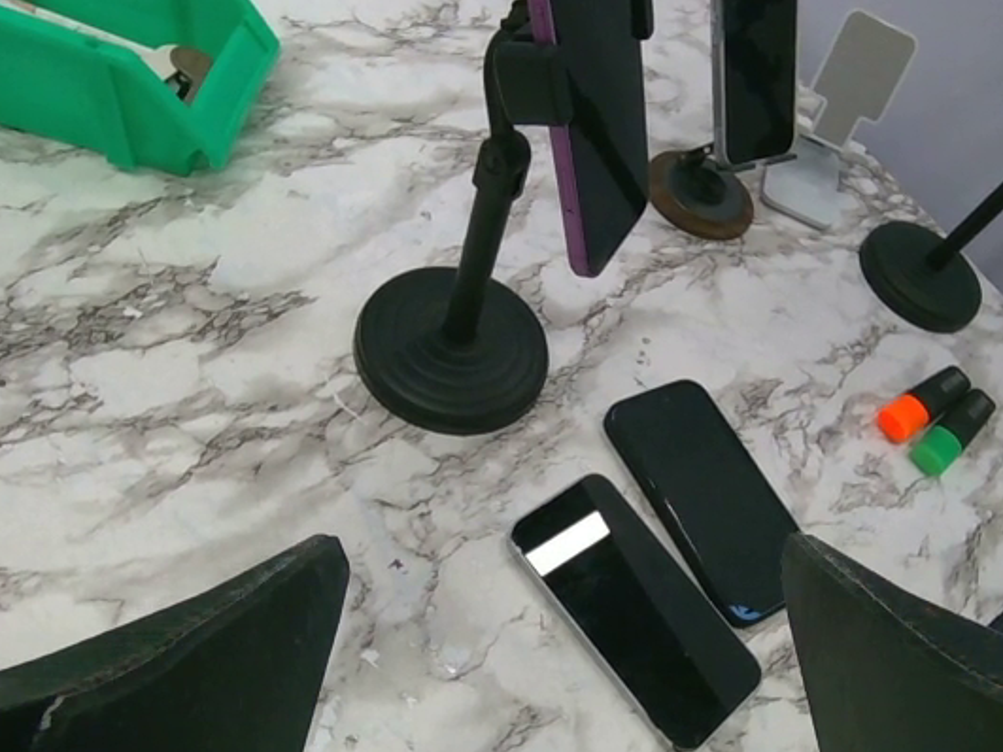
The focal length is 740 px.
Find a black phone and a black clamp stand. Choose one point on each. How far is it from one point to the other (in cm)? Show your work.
Black phone: at (601, 564), depth ≈ 39.1 cm
Black clamp stand: at (917, 271), depth ≈ 60.9 cm
Gap in the image plane ≈ 33.6 cm
Depth gap = 60.9 - 39.1 = 21.8 cm
Total distance = √(gap in the image plane² + depth gap²) = √(33.6² + 21.8²) = 40.1 cm
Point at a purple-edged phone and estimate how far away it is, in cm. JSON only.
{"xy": [601, 152], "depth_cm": 28.1}
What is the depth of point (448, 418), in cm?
40.2
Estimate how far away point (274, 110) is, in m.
0.49
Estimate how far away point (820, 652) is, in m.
0.12
